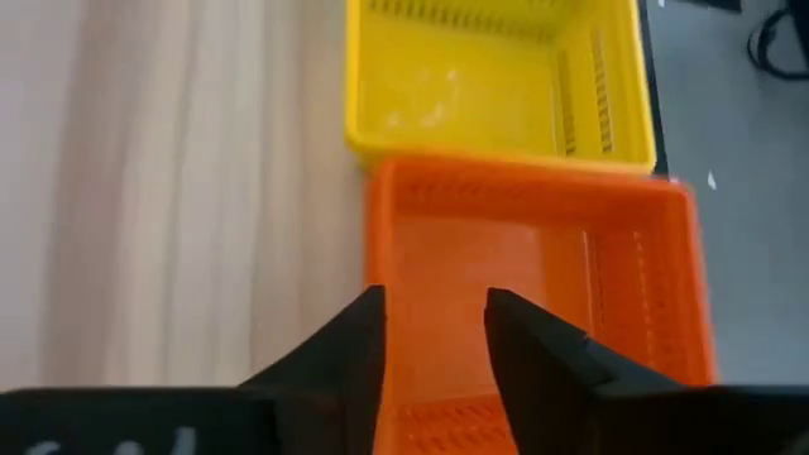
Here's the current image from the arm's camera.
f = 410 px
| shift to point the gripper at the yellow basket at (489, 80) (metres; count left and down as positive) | [-0.04, -0.05] |
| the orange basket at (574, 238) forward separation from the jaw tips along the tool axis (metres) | 0.14 |
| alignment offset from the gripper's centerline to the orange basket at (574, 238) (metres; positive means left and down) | [-0.10, 0.04] |
